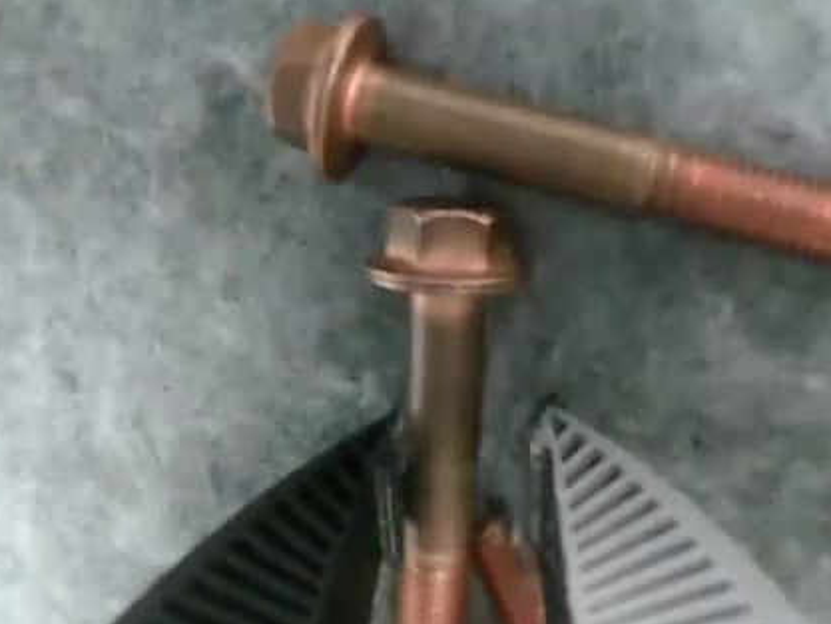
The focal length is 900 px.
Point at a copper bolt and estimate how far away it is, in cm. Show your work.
Location: (337, 98)
Edges: (272, 84), (817, 181)
Size in the image = √((817 - 272)² + (181 - 84)²) = 554 px
Real size ≈ 6.0 cm
Distance = focal length · real size / size in the image = 900 · 6.0 / 554 = 9.7 cm
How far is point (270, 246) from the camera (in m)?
0.116
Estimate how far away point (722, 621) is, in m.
0.084
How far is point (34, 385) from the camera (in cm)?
13.3
